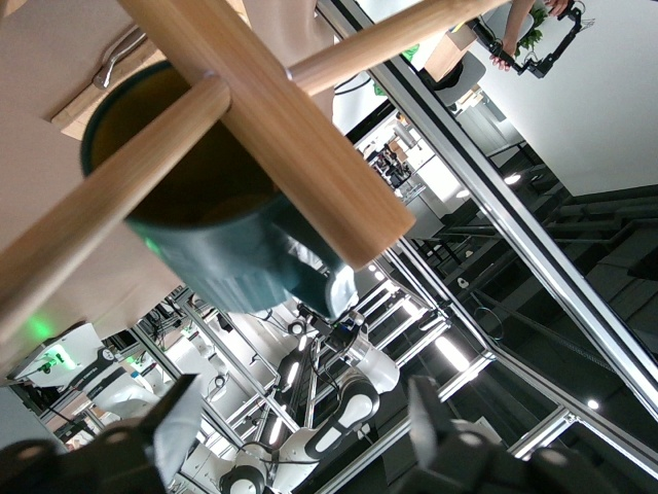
Estimate depth: the surface at (126, 75).
Answer:
The surface at (126, 75) sits 41.2 cm from the camera.
Estimate depth: the surface at (117, 173).
Answer:
From the viewpoint of this photo, the surface at (117, 173) is 8.4 cm away.
I'd like the distance from the camera to the surface at (0, 319).
Answer:
From where the picture was taken, the surface at (0, 319) is about 7.0 cm away.
